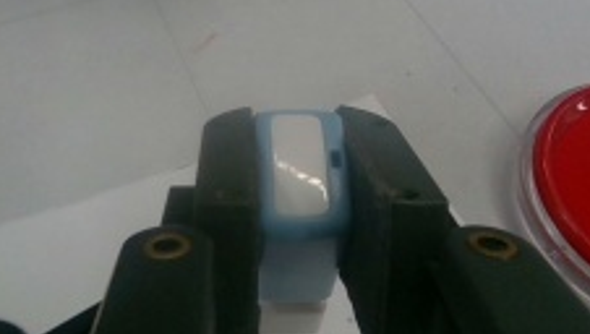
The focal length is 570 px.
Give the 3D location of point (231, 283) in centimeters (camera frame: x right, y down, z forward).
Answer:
(-0.8, 1.4, 7.0)

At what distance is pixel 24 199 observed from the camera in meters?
0.17

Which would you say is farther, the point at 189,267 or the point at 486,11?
the point at 486,11

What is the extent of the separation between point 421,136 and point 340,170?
0.12 metres

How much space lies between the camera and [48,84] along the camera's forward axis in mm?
193

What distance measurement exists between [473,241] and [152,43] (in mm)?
165

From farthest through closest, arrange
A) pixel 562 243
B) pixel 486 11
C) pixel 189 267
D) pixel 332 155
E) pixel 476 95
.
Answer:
pixel 486 11 → pixel 476 95 → pixel 562 243 → pixel 332 155 → pixel 189 267

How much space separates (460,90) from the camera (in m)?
0.20

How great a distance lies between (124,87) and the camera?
194mm

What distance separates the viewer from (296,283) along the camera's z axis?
0.09 meters

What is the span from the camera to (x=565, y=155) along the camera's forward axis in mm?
174

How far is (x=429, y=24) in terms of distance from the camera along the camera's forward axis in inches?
8.59

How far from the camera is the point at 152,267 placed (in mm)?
61

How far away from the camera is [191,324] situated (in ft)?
0.17

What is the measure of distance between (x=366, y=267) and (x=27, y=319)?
0.12 meters

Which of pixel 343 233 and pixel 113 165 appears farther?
pixel 113 165

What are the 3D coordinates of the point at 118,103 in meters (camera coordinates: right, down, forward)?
(-0.061, -0.022, 0.190)

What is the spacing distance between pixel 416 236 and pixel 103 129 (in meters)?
0.14

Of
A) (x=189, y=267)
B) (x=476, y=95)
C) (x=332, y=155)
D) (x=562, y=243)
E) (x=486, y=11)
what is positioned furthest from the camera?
(x=486, y=11)

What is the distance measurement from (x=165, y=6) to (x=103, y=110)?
0.05m

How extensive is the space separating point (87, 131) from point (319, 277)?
0.12 m

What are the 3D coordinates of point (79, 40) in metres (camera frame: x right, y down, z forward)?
(-0.081, -0.048, 0.204)

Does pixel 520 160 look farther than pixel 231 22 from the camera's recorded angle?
No
